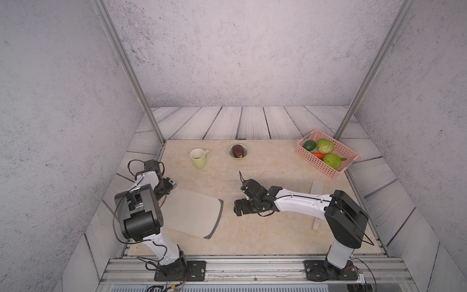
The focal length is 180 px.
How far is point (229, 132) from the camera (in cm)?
122.7
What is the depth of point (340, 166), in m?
1.02
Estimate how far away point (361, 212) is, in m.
0.49
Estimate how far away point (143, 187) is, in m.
0.51
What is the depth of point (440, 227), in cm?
62.3
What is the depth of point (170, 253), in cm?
60.4
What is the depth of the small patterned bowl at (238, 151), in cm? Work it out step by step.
Edge pixels: (228, 151), (247, 151)
Real span ≈ 11.6 cm
Span in pixels = 247 - 228 = 19 px
Depth = focal length · real span / span in pixels = 180 · 11.6 / 19 = 109.9 cm
